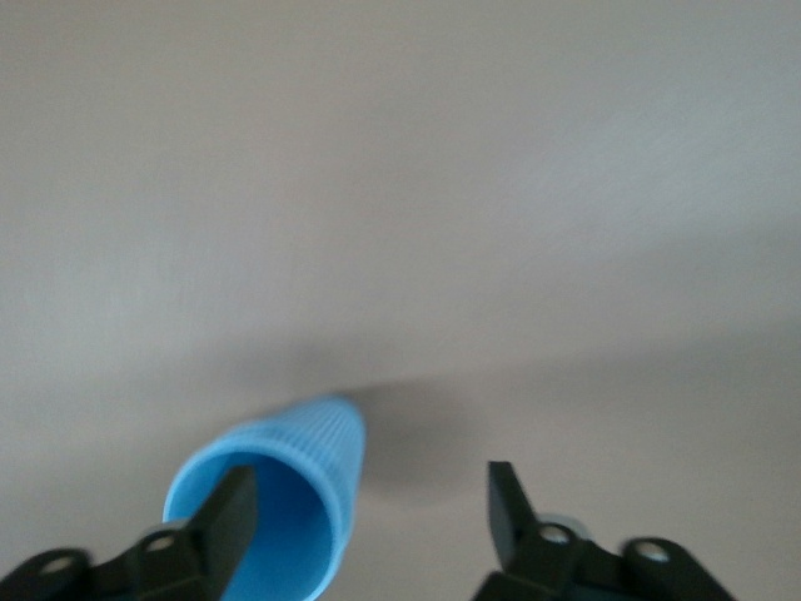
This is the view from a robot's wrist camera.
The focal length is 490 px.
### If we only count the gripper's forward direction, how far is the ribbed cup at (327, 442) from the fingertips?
6.9 centimeters.

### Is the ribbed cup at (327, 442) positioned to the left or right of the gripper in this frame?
Left.

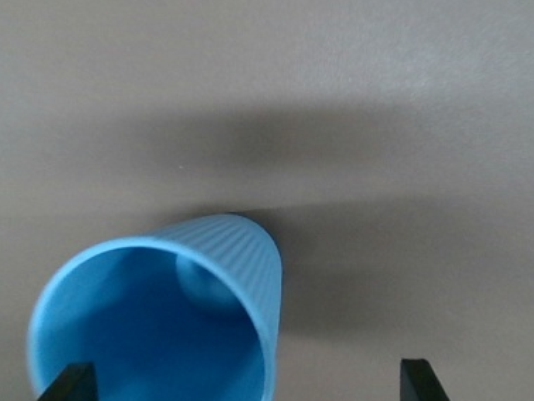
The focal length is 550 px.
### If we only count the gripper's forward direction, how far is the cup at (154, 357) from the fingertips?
6.6 centimeters.

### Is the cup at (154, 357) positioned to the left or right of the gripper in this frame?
Left.

